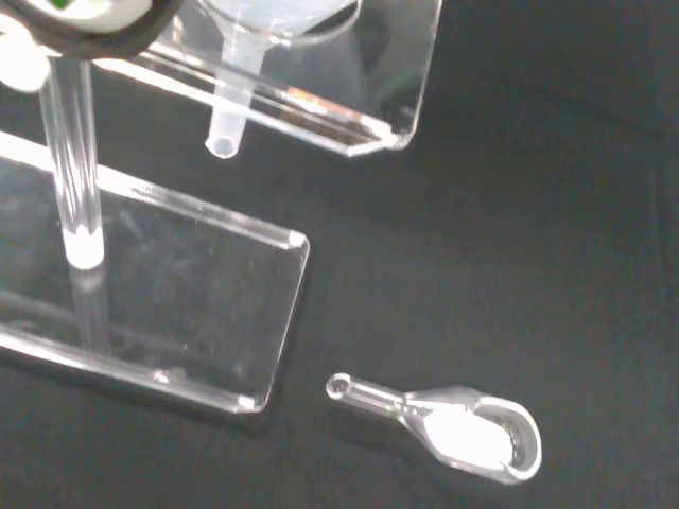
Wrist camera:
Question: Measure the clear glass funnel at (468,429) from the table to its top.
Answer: ~2 centimetres

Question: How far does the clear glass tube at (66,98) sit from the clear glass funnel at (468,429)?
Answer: ~23 centimetres

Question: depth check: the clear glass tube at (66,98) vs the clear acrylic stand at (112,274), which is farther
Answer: The clear acrylic stand

